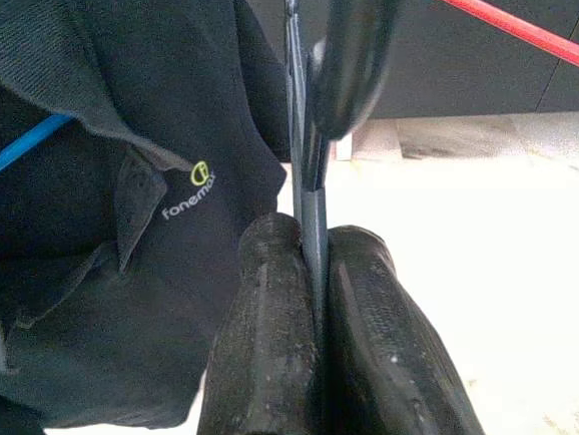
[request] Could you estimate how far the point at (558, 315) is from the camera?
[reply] 80.6 cm
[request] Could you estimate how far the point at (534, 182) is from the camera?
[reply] 99.1 cm
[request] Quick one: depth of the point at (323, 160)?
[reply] 7.9 cm
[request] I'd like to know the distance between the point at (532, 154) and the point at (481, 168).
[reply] 14.0 cm
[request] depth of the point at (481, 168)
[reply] 103.4 cm
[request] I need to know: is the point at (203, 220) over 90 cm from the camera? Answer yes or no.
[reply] no
